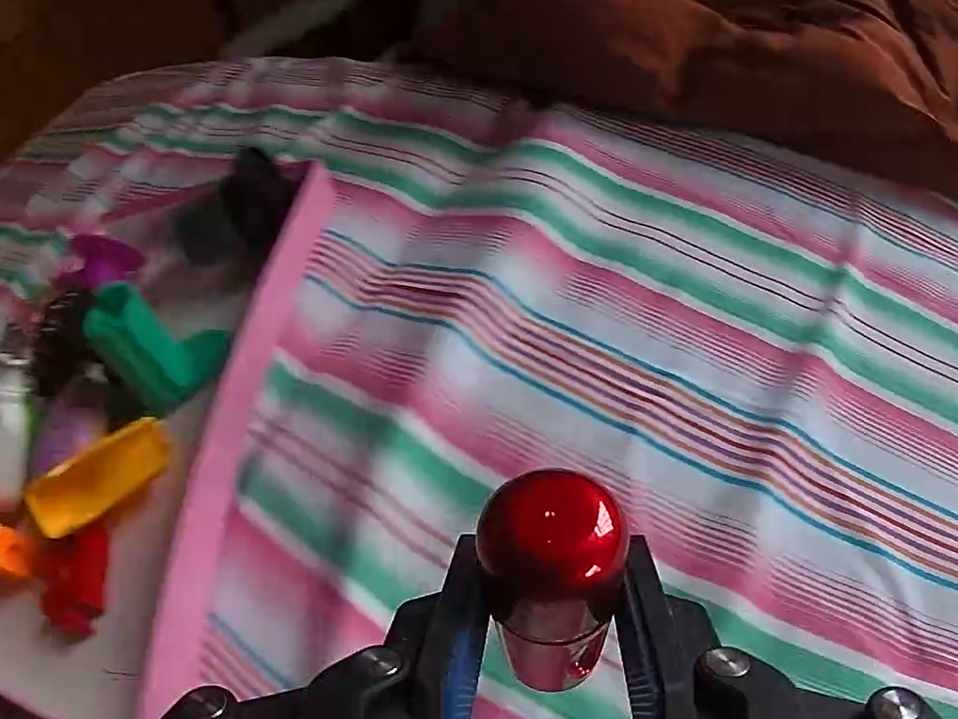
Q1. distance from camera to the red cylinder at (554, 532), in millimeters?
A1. approximately 102 millimeters

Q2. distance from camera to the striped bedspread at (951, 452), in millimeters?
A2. approximately 206 millimeters

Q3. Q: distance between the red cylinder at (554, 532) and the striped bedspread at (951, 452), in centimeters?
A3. approximately 20 centimeters

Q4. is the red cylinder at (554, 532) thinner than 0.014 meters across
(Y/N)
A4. N

